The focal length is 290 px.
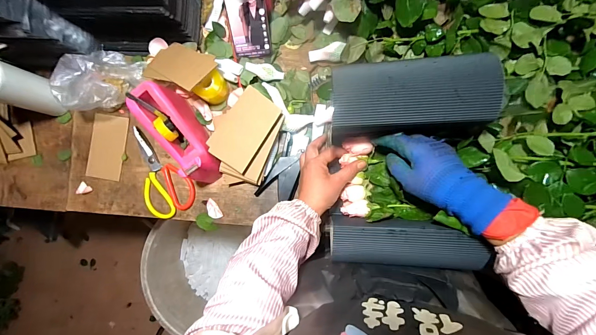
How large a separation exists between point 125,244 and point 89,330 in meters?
0.53

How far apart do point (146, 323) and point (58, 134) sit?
4.184 ft

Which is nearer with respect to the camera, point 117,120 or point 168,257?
point 117,120

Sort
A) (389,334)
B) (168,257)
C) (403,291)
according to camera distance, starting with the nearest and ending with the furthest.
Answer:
(389,334) → (403,291) → (168,257)

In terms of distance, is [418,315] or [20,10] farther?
[20,10]

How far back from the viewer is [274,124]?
1.819 ft

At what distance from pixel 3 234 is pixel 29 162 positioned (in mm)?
1224

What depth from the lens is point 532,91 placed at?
1.728ft

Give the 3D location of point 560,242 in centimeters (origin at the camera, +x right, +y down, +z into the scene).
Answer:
(26.1, 7.5, 30.7)

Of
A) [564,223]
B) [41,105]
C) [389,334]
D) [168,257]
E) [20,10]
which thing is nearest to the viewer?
[389,334]

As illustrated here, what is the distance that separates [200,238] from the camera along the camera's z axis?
124.6 cm

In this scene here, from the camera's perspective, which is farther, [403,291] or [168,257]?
[168,257]

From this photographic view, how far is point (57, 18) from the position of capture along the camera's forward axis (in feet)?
1.70

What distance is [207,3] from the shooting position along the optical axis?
2.027 ft

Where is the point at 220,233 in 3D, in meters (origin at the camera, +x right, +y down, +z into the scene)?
(-0.338, 0.285, 1.248)

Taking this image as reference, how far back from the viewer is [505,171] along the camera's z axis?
1.398ft

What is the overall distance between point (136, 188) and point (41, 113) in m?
0.25

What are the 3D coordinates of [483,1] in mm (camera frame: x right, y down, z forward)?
(320, -287, 533)

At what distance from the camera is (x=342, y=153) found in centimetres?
50.7

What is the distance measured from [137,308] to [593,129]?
1.80 metres

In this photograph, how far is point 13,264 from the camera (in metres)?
1.47

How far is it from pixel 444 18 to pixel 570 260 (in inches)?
17.20

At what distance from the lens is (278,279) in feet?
1.34
